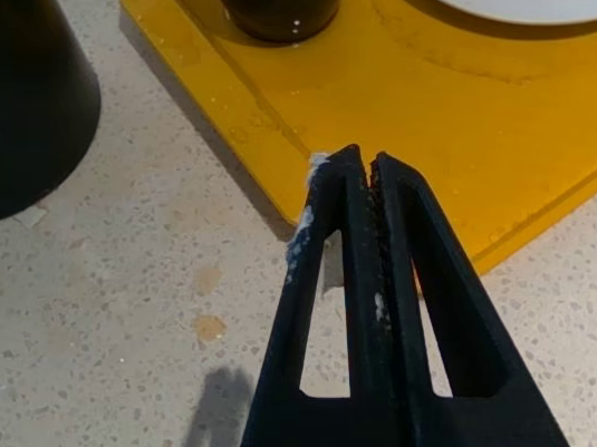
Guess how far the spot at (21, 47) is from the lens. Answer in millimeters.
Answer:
About 299 millimeters from the camera.
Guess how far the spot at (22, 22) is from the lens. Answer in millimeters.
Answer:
About 295 millimeters from the camera.
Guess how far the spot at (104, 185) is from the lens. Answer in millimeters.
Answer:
About 356 millimeters from the camera.
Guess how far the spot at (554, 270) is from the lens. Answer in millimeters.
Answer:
About 333 millimeters from the camera.
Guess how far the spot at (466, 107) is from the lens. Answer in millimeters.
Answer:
About 376 millimeters from the camera.
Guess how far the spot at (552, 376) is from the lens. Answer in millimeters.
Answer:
About 311 millimeters from the camera.
